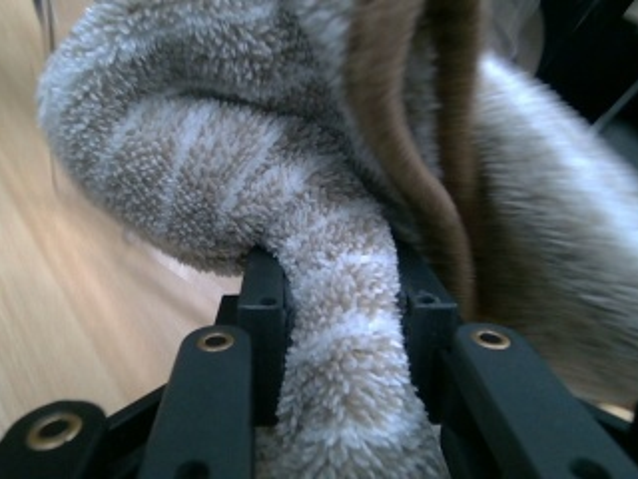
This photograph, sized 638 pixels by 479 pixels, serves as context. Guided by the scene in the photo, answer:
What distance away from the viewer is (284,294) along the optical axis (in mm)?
79

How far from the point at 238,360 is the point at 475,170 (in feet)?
0.193

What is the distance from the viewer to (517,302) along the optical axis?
0.093 meters

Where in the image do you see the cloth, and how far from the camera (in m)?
(200,150), 0.082 m

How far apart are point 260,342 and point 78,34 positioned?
6.9 centimetres

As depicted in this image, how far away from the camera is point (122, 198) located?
8.3cm

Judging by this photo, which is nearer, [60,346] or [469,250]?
[469,250]

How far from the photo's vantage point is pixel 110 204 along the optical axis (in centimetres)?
8.4

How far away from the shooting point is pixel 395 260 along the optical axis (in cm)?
8.5

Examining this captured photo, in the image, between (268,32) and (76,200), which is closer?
(268,32)

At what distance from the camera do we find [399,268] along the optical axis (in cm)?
8.5

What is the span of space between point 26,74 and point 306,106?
0.246 m

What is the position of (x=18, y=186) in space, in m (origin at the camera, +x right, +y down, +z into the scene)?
(-0.137, -0.024, 0.189)

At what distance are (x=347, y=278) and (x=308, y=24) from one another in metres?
0.044

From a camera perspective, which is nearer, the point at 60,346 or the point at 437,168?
the point at 437,168

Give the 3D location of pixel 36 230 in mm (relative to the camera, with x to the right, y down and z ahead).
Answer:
(-121, -4, 178)

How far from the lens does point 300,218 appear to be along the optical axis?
8.4cm

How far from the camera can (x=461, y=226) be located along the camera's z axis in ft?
0.301
